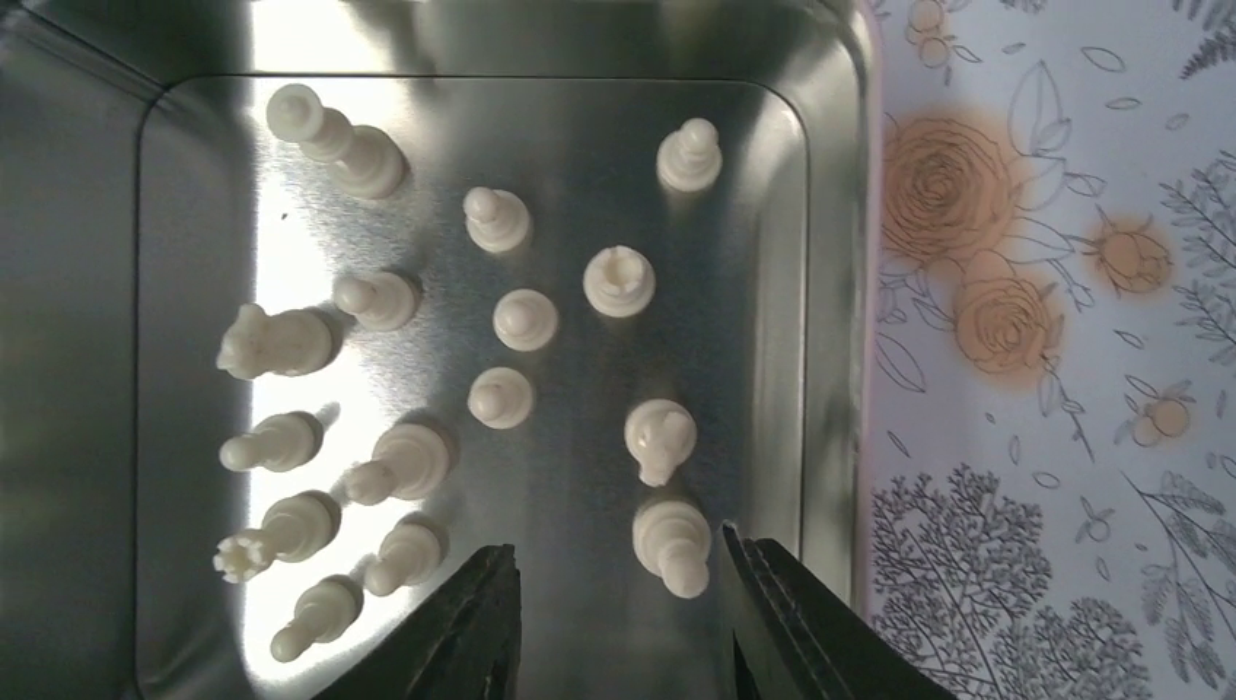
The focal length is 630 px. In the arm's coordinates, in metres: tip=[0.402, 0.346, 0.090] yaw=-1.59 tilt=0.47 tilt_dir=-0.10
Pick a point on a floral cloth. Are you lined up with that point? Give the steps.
Floral cloth: pixel (1048, 499)
Where the gripper would land: (627, 491)
Offset right in the picture ≈ 0.117 m
Offset up in the picture ≈ -0.005 m
Picture right, in the arm's axes = (cos(yaw), sin(yaw)) = (cos(-1.59), sin(-1.59)) = (-0.019, -1.000)
Picture up, in the arm's axes = (-sin(yaw), cos(yaw)) = (1.000, -0.019)
Move = offset right × picture right + offset up × picture up = 0.117 × (-0.019, -1.000) + (-0.005) × (1.000, -0.019) = (-0.007, -0.117) m
Goal = tip + move = (0.402, 0.346) + (-0.007, -0.117) = (0.395, 0.229) m
Distance to move = √((-0.007)² + (-0.117)²) = 0.117 m
Lined up (within 0.02 m)? 0.117 ≥ 0.02, so no
